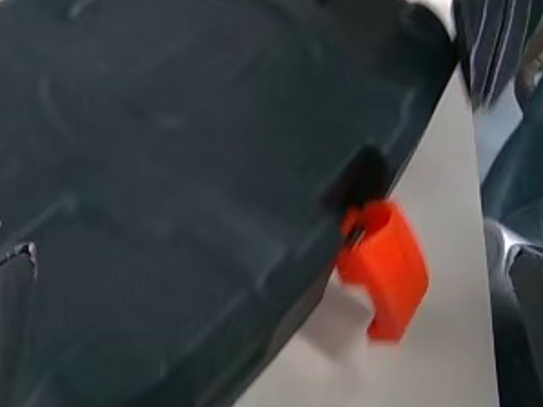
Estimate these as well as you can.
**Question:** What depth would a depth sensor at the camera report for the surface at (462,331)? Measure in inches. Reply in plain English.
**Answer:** 10 inches or so.

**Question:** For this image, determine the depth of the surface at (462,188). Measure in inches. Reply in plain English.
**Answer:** Estimated at 12 inches.

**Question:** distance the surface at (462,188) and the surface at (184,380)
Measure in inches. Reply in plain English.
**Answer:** They're about 7 inches apart.

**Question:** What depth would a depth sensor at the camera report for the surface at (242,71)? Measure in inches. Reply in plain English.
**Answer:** Its depth is about 9 inches.

